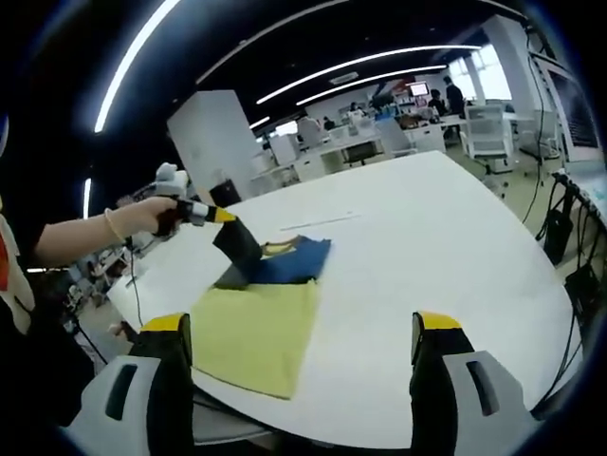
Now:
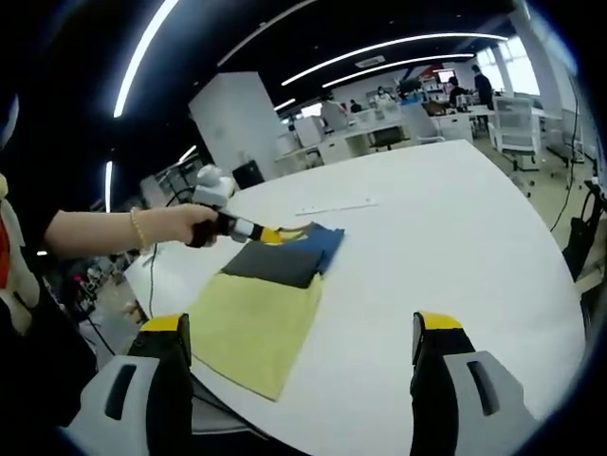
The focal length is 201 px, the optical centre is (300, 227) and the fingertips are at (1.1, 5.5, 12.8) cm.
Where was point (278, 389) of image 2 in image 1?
[291, 388]
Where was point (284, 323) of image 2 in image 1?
[285, 327]
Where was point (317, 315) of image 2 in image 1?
[316, 317]
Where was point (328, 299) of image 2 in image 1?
[325, 302]
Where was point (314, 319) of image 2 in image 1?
[314, 321]
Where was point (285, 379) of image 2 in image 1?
[297, 378]
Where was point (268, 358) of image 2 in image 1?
[275, 361]
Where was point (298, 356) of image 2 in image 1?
[304, 356]
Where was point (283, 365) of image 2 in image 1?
[292, 365]
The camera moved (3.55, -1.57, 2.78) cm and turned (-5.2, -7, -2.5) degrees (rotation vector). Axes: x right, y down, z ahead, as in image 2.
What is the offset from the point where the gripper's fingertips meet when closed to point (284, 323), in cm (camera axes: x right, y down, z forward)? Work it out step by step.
Same point in image 1: (285, 327)
Lens distortion: small
With the camera's turn undone = (285, 327) rotated by (5.2, 7, 2.5) degrees = (306, 305)
Parallax in x = 306 - 284 = 22 px
Pixels from centre = 306 - 300 = 6 px
Depth = (focal length × move right - pixels from centre × move ahead) / parallax = (201 × 3.55 - 6 × 2.78) / 22 = (713.55 - 16.68) / 22 = 696.87 / 22 = 31.7 cm
Right of the camera ≈ -2.8 cm
Down from the camera ≈ 16.4 cm
From the fingertips = (right, down, depth) - fingertips = (-2.8, 16.4, 31.7) - (1.1, 5.5, 12.8) = (-3.9, 10.9, 18.9) cm
Is that point where the fingertips would close? no
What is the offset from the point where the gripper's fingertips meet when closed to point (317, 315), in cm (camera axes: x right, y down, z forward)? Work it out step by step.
Same point in image 1: (316, 317)
Lens distortion: small
With the camera's turn undone = (316, 317) rotated by (5.2, 7, 2.5) degrees = (337, 298)
Parallax in x = 337 - 317 = 20 px
Pixels from centre = 337 - 300 = 37 px
Depth = (focal length × move right - pixels from centre × move ahead) / parallax = (201 × 3.55 - 37 × 2.78) / 20 = (713.55 - 102.86) / 20 = 610.69 / 20 = 30.5 cm
Right of the camera ≈ 2.8 cm
Down from the camera ≈ 14.3 cm
From the fingertips = (right, down, depth) - fingertips = (2.8, 14.3, 30.5) - (1.1, 5.5, 12.8) = (1.7, 8.8, 17.7) cm
Is that point where the fingertips would close? no
